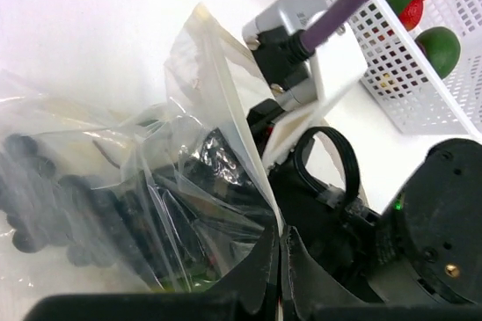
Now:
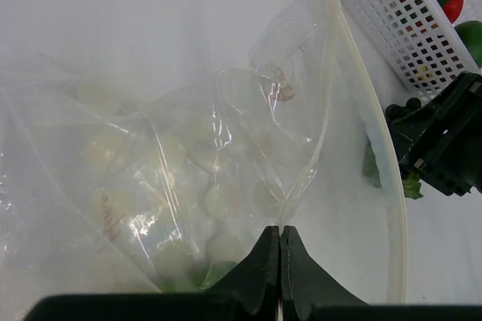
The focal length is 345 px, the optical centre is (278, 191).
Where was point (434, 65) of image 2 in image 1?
[394, 71]
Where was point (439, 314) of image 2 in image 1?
on the gripper
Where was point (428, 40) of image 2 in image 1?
[386, 46]
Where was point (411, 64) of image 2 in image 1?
[373, 71]
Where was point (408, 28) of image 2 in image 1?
[366, 34]
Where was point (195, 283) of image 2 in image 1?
hidden
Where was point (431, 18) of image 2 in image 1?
[386, 23]
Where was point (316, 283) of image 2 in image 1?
on the gripper
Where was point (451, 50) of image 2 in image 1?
[409, 56]
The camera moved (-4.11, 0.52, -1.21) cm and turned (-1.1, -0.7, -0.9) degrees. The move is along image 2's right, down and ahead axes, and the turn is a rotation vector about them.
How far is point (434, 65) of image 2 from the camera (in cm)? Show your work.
In image 1: (394, 71)
Lens distortion: small
Corrected for the turn = (394, 71) rotated by (1.1, 0.7, 0.9) degrees = (401, 65)
Disparity in x = 401 − 434 = -33 px
Pixels from centre = 401 − 278 = 123 px
Depth = (focal length × move right − pixels from centre × move ahead) ÷ disparity = (345 × (-4.11) − 123 × (-1.21)) ÷ (-33) = (-1417.95 − (-148.83)) ÷ (-33) = -1269.12 ÷ (-33) = 38.5 cm
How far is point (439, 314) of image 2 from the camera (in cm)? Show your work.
In image 1: it moves with the camera, so can't triangulate
Depth by eye ≈ 3.3 cm
